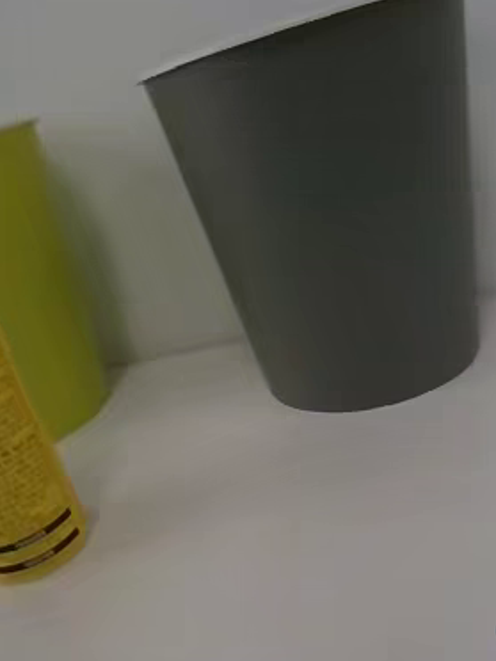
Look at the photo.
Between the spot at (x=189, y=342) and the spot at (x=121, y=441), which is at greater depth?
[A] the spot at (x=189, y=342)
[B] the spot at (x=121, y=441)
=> A
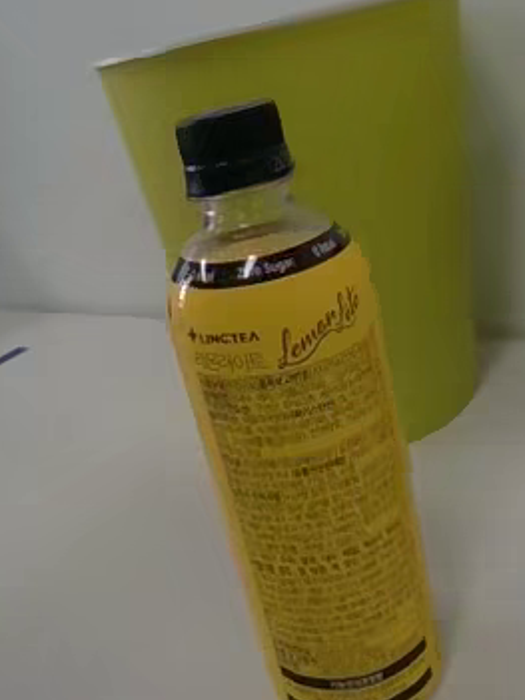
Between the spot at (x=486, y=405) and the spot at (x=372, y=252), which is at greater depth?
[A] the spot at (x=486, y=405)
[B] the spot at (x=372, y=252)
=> A
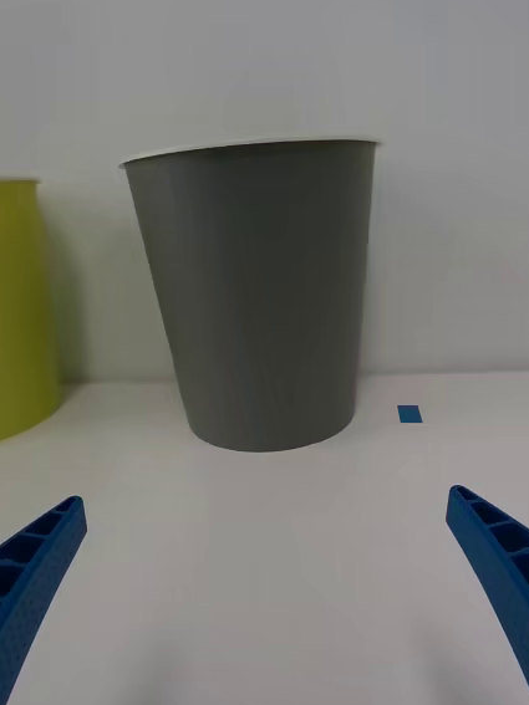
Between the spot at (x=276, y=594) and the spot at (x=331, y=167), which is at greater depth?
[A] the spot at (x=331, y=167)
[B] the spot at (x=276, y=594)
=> A
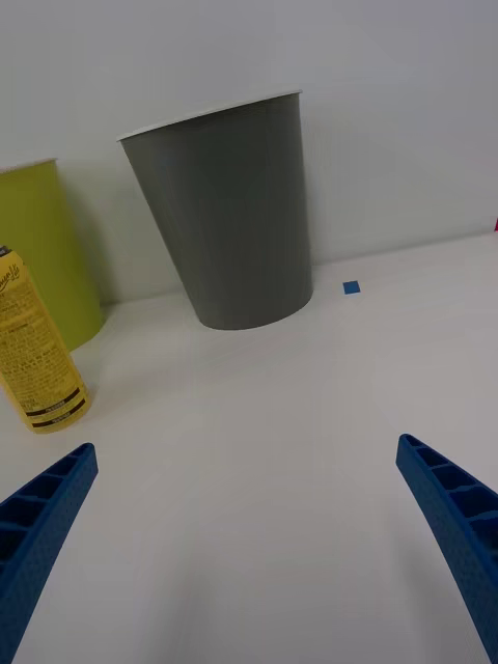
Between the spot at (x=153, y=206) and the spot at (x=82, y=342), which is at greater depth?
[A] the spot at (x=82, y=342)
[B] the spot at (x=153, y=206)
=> A
